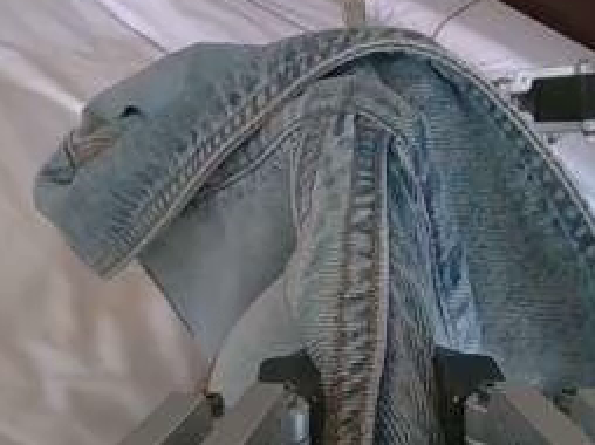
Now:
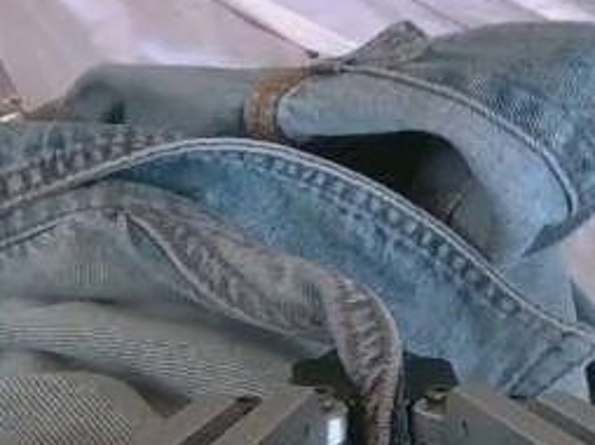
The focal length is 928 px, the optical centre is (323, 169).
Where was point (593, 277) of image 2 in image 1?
hidden
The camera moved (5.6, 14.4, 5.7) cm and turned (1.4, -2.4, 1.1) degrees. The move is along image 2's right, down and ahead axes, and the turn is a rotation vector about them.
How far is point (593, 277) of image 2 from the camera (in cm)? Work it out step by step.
Match in image 1: hidden, so can't triangulate
Estimated depth ≈ 75.9 cm
